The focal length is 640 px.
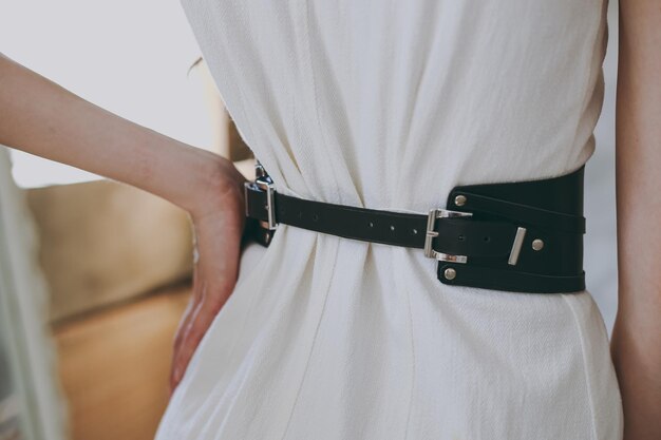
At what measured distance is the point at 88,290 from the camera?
2314mm

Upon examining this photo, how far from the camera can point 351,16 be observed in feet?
1.61

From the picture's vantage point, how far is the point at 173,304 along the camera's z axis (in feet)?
8.48

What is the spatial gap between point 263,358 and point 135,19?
5.72 ft

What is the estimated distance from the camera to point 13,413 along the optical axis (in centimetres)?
172

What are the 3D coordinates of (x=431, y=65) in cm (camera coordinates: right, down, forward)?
(8, -12, 48)

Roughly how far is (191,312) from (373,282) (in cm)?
28

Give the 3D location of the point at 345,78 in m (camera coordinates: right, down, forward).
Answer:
(0.01, -0.12, 0.52)

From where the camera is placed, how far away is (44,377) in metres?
1.90

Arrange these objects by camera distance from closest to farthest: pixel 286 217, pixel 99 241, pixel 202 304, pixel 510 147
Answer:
pixel 510 147 < pixel 286 217 < pixel 202 304 < pixel 99 241

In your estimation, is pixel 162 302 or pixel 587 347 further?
pixel 162 302

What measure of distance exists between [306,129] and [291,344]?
7.6 inches

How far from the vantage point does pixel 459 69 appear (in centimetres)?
48

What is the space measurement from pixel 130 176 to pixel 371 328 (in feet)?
1.01

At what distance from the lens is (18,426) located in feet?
5.73

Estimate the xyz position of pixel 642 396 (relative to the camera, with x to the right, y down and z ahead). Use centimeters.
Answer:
(29, 16, 59)

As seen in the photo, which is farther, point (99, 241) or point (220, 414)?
point (99, 241)

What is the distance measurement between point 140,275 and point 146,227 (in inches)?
7.9

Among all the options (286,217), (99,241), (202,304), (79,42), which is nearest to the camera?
(286,217)

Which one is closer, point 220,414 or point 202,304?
point 220,414

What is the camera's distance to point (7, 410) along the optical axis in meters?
1.71

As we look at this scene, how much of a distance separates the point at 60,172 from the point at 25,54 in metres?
0.49

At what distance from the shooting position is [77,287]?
2.27 meters
